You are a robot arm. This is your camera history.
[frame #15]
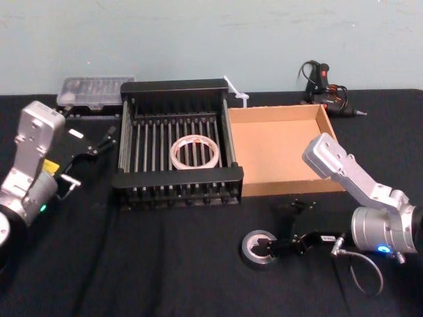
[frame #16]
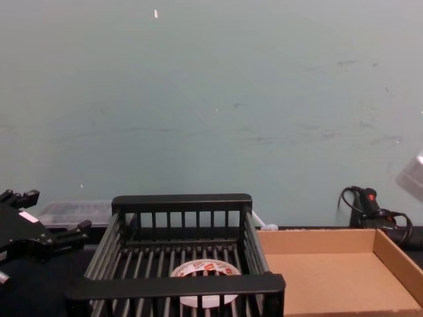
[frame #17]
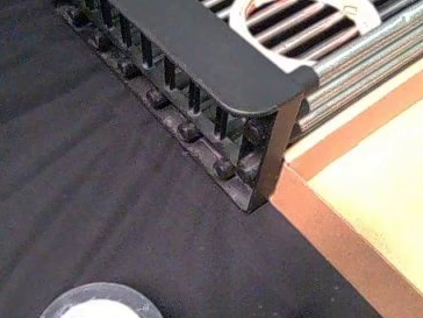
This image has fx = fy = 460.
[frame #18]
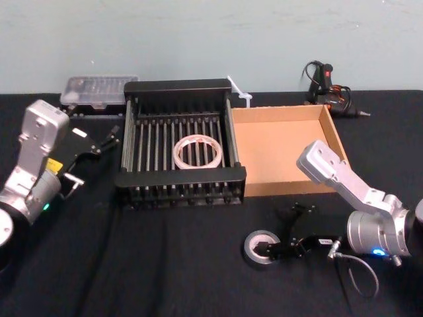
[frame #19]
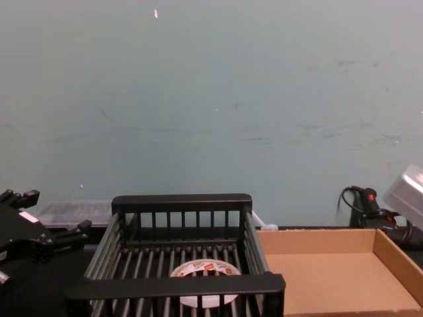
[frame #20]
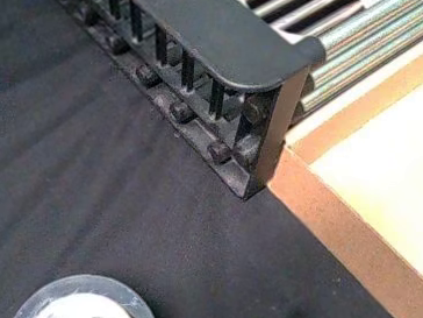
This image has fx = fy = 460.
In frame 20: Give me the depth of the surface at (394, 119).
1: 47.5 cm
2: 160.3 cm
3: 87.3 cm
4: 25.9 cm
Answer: 4: 25.9 cm
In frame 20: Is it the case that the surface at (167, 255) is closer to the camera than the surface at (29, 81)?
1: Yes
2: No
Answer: 1: Yes
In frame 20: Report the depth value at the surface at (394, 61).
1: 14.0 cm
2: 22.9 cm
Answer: 2: 22.9 cm
